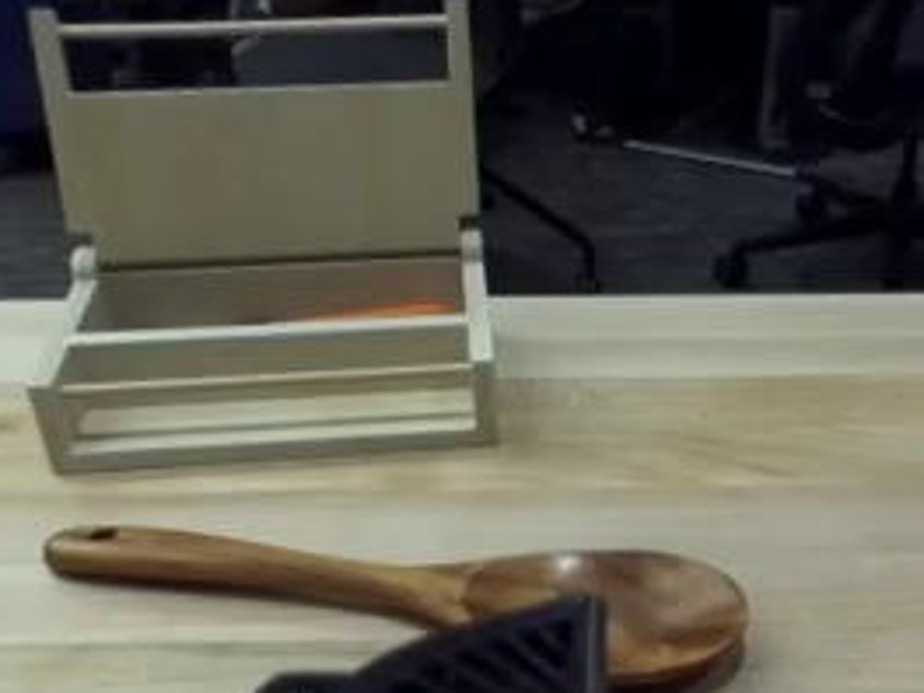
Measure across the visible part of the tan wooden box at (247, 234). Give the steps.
Physical size ≈ 17.5 cm
Edge pixels: (97, 240), (475, 226)
Size in the image = sqrt((475 - 97)^2 + (240 - 226)^2) = 378 px
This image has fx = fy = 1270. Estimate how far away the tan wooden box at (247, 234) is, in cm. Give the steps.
Distance from the camera = focal length * physical size / size in the image = 1270 * 17.5 / 378 = 58.8 cm
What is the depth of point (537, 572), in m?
0.444
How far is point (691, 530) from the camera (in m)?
0.483
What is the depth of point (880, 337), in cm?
60.1
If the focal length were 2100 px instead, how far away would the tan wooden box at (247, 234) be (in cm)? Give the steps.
Distance from the camera = focal length * physical size / size in the image = 2100 * 17.5 / 378 = 97.2 cm
